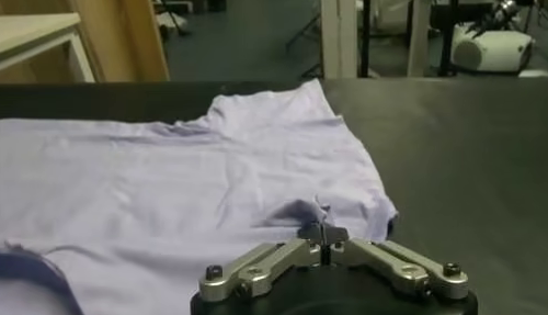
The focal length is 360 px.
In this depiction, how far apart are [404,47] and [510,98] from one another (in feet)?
9.29

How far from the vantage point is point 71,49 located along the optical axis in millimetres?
1167

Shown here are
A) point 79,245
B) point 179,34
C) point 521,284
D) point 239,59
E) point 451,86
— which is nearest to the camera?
point 521,284

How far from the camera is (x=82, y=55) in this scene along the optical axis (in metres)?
1.21

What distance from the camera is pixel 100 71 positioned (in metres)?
1.99

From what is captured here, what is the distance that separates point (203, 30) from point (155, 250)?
4097mm

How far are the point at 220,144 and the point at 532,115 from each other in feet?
1.18

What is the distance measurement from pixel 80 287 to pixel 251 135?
0.725 feet

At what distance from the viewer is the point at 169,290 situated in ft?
0.88

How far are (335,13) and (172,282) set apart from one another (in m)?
1.04

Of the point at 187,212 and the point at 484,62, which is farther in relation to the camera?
the point at 484,62

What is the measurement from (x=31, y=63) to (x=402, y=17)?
9.212 feet

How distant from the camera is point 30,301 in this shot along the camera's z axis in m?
0.25

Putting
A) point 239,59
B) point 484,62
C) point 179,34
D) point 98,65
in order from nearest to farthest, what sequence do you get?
point 98,65 → point 484,62 → point 239,59 → point 179,34

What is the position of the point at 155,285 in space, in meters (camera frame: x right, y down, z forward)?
(-0.083, 0.091, 0.265)

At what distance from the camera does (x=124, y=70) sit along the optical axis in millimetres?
2270

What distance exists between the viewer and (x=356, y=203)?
27.9 centimetres

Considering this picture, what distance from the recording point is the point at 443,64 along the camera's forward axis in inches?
82.71

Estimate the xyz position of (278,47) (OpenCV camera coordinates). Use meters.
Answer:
(0.050, -0.999, 3.269)

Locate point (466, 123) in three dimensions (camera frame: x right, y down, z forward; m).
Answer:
(0.220, -0.039, 0.393)

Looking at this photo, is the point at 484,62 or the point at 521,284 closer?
the point at 521,284

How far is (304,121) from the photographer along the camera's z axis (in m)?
0.43

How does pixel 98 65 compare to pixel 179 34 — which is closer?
pixel 98 65
